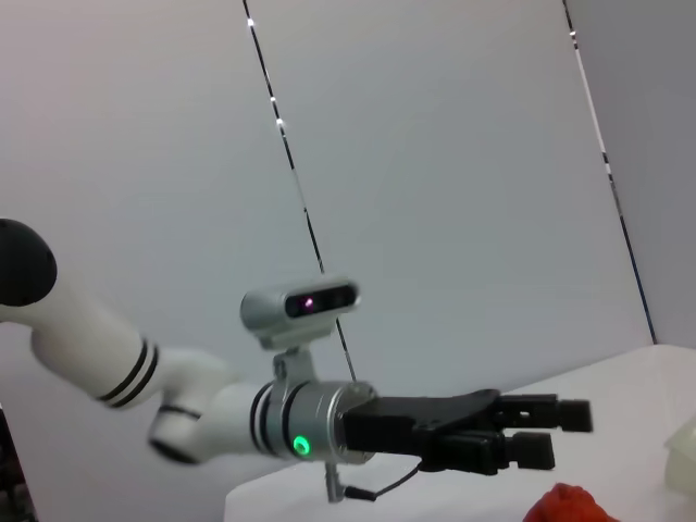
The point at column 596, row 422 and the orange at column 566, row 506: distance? 314mm
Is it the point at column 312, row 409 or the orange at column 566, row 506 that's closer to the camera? the orange at column 566, row 506
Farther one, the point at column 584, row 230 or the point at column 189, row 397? the point at column 584, row 230
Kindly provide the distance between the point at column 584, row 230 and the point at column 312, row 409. 547mm
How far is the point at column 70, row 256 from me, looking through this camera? 798mm
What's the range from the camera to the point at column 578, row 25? 854mm
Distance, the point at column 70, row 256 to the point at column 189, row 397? 355mm
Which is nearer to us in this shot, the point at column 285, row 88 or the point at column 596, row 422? the point at column 596, row 422
